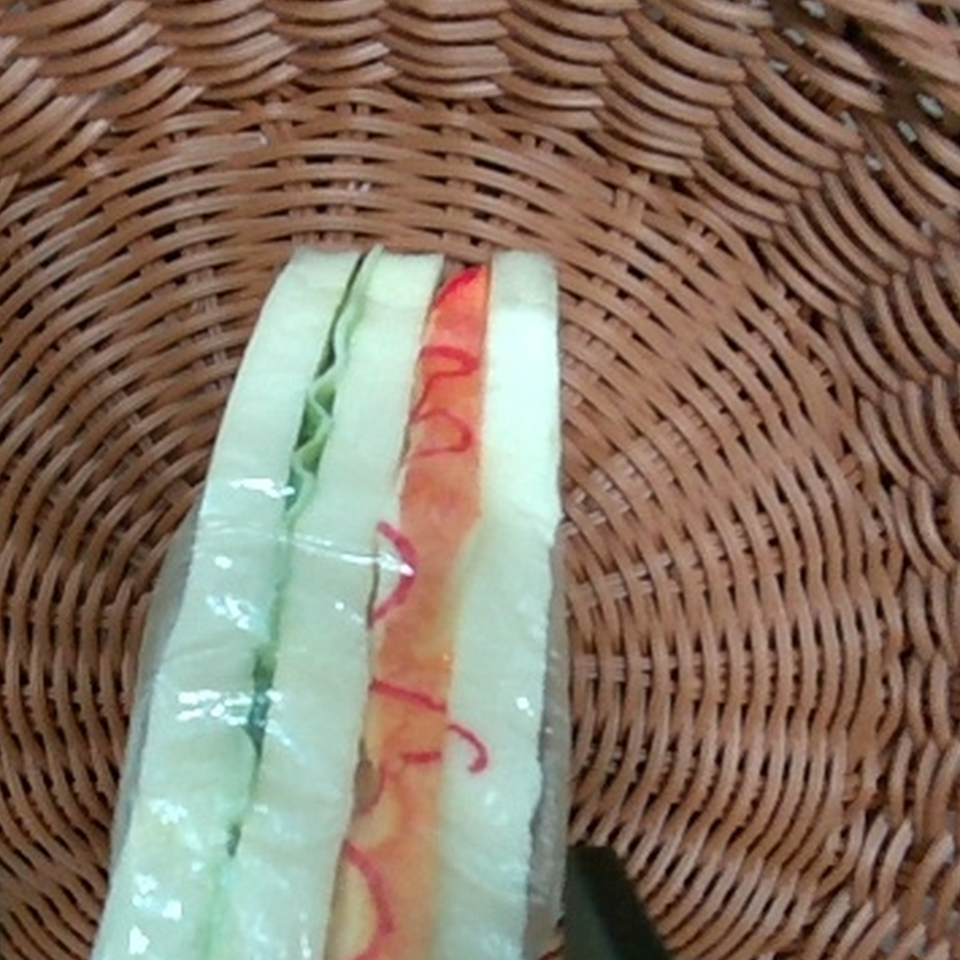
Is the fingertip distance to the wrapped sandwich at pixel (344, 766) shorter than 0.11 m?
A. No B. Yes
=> B
